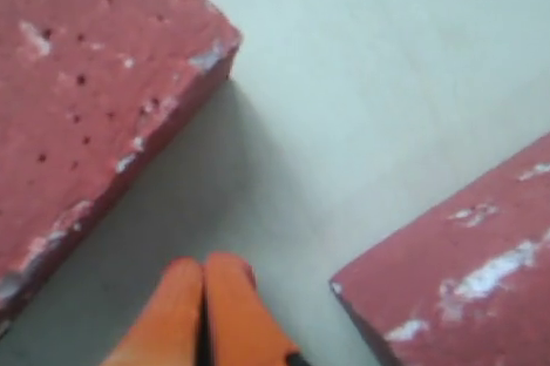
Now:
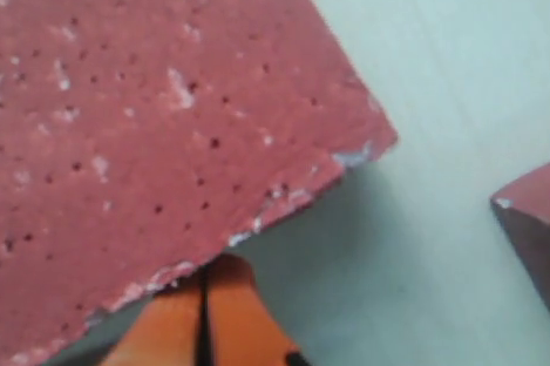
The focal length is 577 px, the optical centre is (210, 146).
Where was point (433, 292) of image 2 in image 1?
out of view
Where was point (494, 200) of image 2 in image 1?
[331, 282]
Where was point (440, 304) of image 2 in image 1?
out of view
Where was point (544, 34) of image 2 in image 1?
[367, 109]
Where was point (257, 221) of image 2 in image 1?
moved
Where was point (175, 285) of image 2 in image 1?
on the gripper
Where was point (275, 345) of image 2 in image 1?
on the gripper
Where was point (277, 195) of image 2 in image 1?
moved
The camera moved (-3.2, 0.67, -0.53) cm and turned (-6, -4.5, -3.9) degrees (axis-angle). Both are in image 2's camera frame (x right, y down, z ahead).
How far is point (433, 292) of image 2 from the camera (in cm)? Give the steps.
Match in image 1: out of view, so can't triangulate
Estimated depth ≈ 15.3 cm
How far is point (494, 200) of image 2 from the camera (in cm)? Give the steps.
Match in image 1: (331, 282)
Lens distortion: small
With the camera's turn undone = (331, 282) rotated by (6, 4.5, 3.9) degrees = (369, 231)
Shift in x = 369 − 494 = -125 px
Pixels from centre = 369 − 210 = 159 px
Depth = (focal length × move right − pixels from centre × move ahead) / shift = (577 × (-3.2) − 159 × (-0.53)) / (-125) = (-1846.4 − (-84.27)) / (-125) = -1762.13 / (-125) = 14.1 cm
